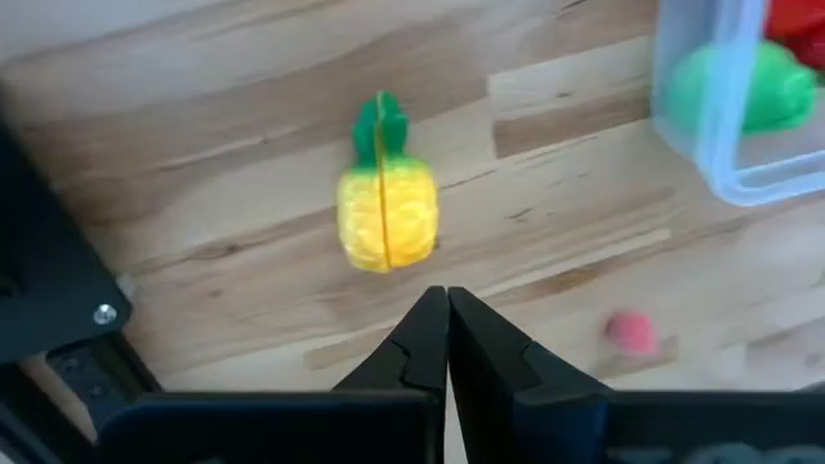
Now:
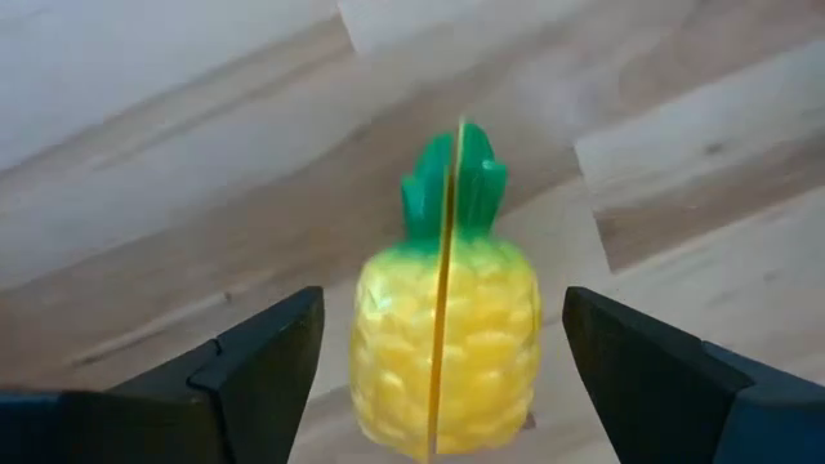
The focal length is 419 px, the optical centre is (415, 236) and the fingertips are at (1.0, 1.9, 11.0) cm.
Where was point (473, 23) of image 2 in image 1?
out of view
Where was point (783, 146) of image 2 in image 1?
[605, 98]
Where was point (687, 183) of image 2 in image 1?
[548, 112]
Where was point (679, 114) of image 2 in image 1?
[548, 70]
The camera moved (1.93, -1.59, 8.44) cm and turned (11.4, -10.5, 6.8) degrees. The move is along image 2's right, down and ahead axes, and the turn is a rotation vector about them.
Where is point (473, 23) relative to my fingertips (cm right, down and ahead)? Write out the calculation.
In image 1: out of view, so can't triangulate
Estimated depth ≈ 11.0 cm
Right of the camera = (x - centre x) · depth / focal length = (473 - 415) · 11.0 / 419 = 1.5 cm
Down from the camera = (y - centre y) · depth / focal length = (23 - 236) · 11.0 / 419 = -5.6 cm
From the fingertips = (right, down, depth) - fingertips = (1.5, -5.6, 11.0) - (1.0, 1.9, 11.0) = (0.5, -7.5, 0.0) cm
Would closing now pinch that exact spot? no
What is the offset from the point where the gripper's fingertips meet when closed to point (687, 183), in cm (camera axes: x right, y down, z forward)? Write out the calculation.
In image 1: (548, 112)
Lens distortion: small
Without the rotation = (548, 112) rotated by (-11.4, 10.5, -6.8) degrees = (619, 173)
Parallax in x = 619 - 687 = -68 px
Pixels from centre = 619 - 415 = 204 px
Depth = (focal length · move right - pixels from centre · move ahead) / parallax = (419 · 1.93 - 204 · 8.44) / (-68) = (808.67 - 1721.76) / (-68) = -913.09 / (-68) = 13.4 cm
Right of the camera = (x - centre x) · depth / focal length = (687 - 415) · 13.4 / 419 = 8.7 cm
Down from the camera = (y - centre y) · depth / focal length = (183 - 236) · 13.4 / 419 = -1.7 cm
From the fingertips = (right, down, depth) - fingertips = (8.7, -1.7, 13.4) - (1.0, 1.9, 11.0) = (7.7, -3.6, 2.4) cm
Would closing now pinch that exact spot? no
